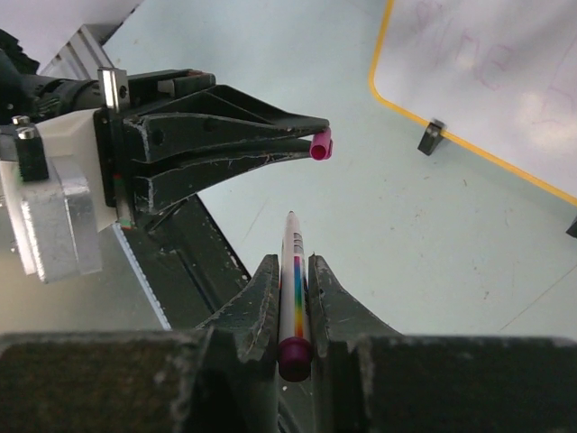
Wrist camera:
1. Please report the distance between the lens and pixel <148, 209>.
Its depth is about 19.9 centimetres.
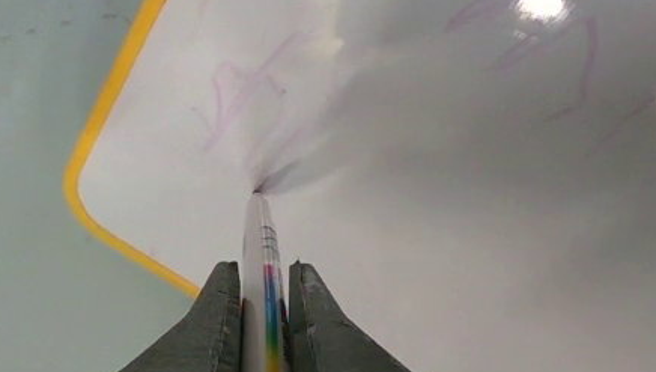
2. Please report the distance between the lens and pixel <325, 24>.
Its depth is about 18.9 centimetres.
